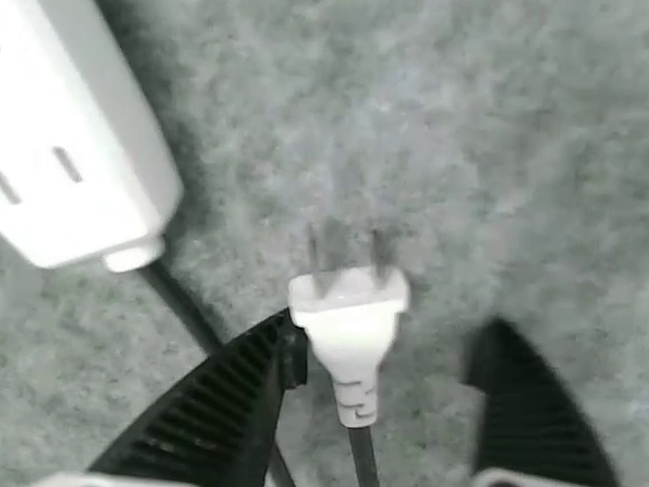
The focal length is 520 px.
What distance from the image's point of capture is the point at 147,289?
0.12 meters

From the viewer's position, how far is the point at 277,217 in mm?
114

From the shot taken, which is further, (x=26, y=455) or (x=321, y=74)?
(x=26, y=455)

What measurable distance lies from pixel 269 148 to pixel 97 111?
0.03m

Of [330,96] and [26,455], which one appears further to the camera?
[26,455]

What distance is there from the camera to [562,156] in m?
0.10

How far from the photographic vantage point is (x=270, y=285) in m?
0.12

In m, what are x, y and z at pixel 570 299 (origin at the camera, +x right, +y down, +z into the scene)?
(0.058, 0.013, 0.122)

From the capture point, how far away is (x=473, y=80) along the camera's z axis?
0.326 ft

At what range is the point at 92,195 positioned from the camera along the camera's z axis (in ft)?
0.30

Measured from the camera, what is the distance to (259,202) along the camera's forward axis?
0.11 metres

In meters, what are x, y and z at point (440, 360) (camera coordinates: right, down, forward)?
(0.029, 0.030, 0.131)

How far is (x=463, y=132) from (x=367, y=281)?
37 millimetres

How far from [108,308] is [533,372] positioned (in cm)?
9.6

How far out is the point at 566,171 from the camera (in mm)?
107

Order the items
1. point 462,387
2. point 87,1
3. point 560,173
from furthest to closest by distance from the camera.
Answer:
point 462,387, point 560,173, point 87,1

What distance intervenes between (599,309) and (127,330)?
0.11 metres

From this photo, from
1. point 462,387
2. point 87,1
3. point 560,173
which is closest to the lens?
point 87,1

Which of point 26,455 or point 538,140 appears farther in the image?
point 26,455

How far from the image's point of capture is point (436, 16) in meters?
0.09

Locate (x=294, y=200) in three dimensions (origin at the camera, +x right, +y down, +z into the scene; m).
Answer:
(-0.006, -0.009, 0.112)

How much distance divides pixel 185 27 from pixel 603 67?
78 mm
